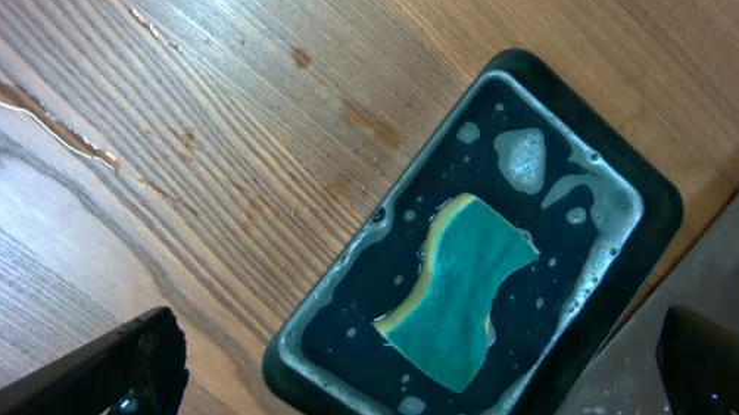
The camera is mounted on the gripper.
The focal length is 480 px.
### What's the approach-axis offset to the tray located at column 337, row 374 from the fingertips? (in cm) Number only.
15.6

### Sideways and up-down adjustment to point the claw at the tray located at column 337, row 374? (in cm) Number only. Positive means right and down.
-5.7, 19.7

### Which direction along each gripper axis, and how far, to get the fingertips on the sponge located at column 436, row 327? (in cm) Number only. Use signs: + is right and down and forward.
1.0, 17.7, 17.9

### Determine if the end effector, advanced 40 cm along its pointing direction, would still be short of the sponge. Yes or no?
No.

